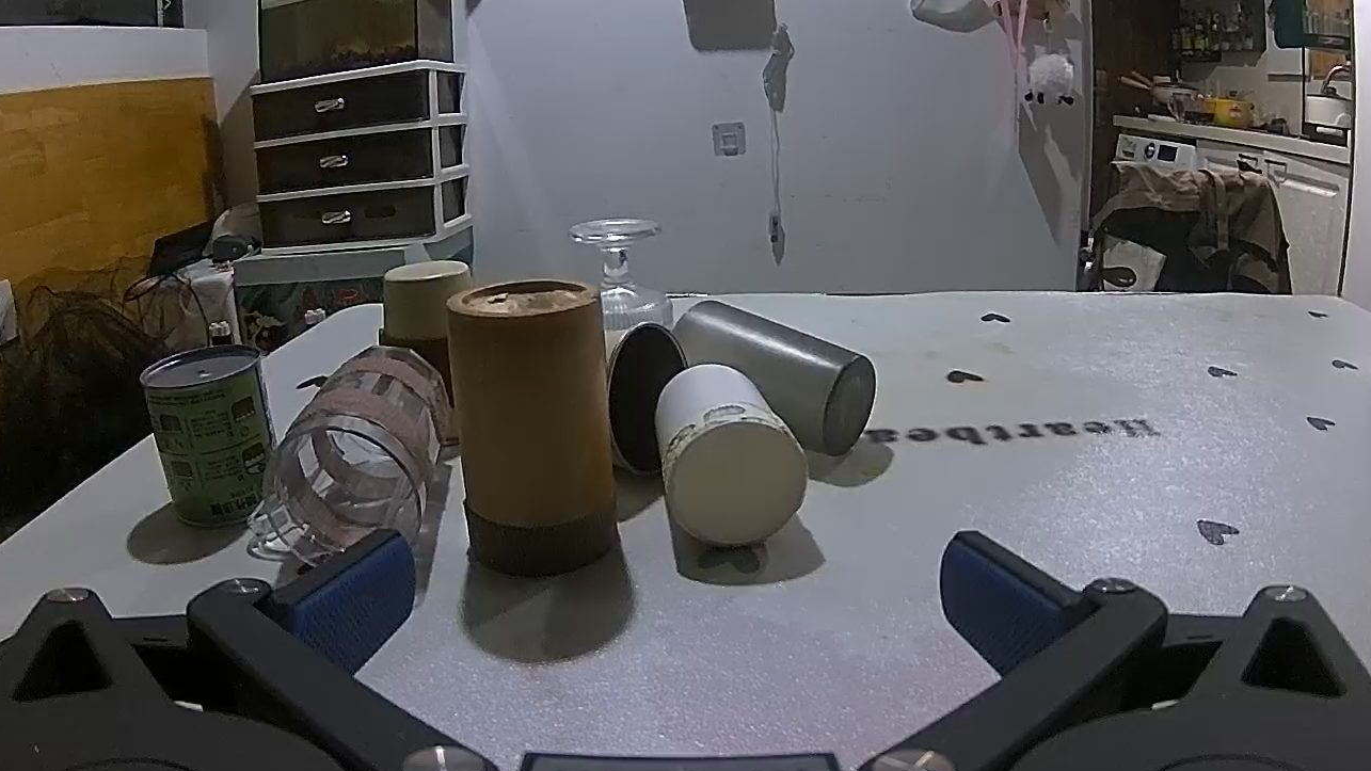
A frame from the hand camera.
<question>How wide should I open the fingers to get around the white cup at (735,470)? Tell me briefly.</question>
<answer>roughly 6.1 cm</answer>
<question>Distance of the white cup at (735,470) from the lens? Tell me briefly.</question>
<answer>35.5 cm, roughly.</answer>
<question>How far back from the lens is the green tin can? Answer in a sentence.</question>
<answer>I'd say 36.9 cm.</answer>
